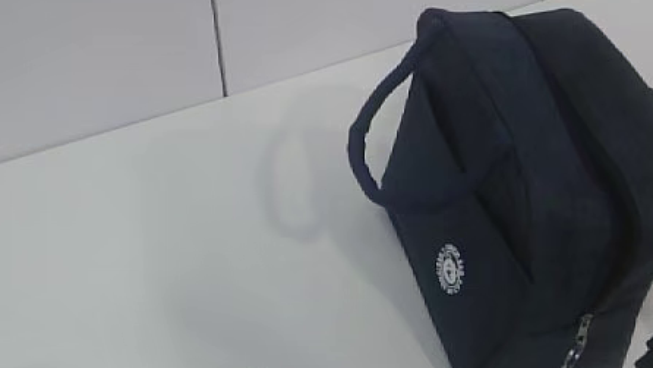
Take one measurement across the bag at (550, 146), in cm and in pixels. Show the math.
Physical size ≈ 21.9 cm
Endpoints: (435, 326), (614, 47)
Apparent size = √((614 − 435)² + (326 − 47)²) = 331 px
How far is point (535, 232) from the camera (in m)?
0.381
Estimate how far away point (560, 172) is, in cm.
38.6
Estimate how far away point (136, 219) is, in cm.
59.0
